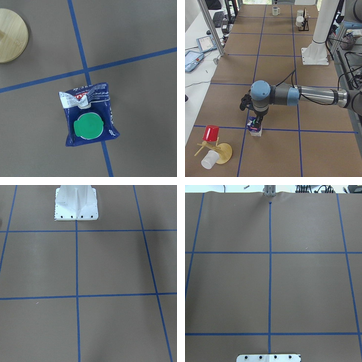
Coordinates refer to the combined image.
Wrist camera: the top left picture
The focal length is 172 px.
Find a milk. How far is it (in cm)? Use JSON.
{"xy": [89, 114], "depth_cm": 20.5}
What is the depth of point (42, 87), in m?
0.401
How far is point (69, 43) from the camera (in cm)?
40.7
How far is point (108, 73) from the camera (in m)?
0.404
